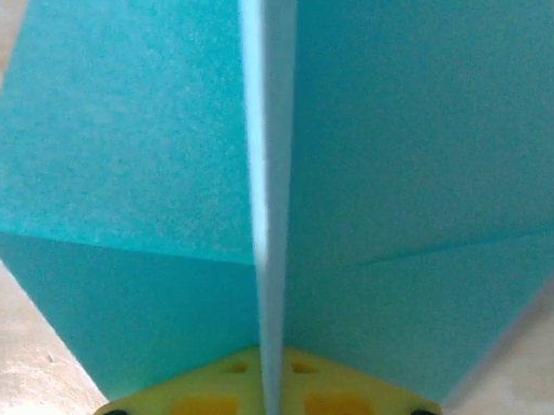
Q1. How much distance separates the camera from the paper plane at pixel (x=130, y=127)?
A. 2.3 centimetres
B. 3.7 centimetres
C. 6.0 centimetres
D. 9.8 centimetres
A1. C. 6.0 centimetres

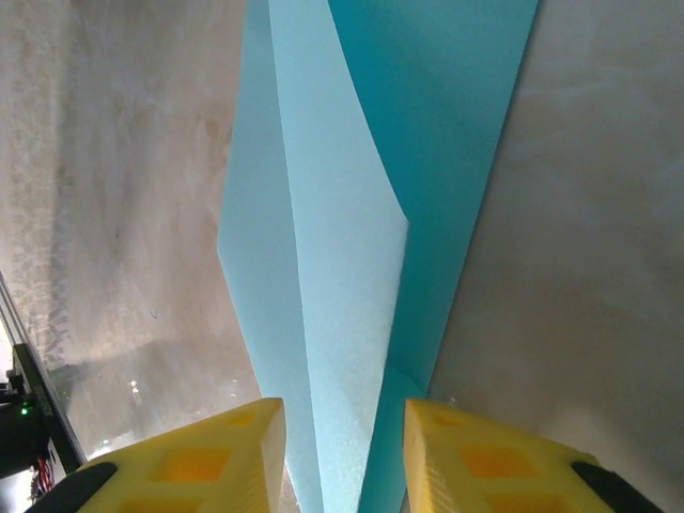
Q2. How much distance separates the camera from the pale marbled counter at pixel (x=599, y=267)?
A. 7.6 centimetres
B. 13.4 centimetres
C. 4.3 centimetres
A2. A. 7.6 centimetres

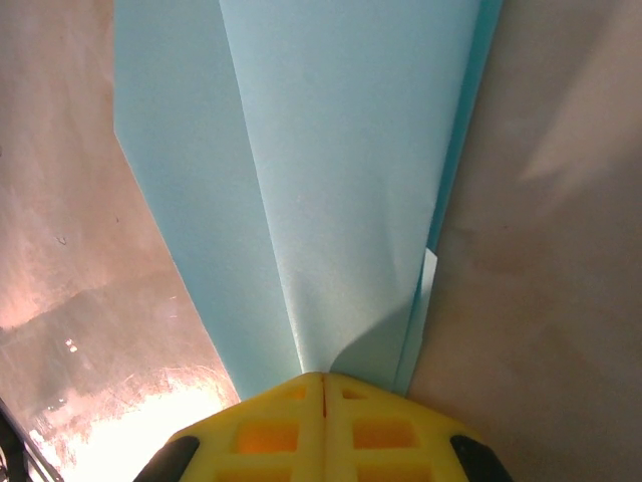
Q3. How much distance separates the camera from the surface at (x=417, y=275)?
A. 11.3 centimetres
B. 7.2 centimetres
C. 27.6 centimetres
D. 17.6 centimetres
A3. B. 7.2 centimetres

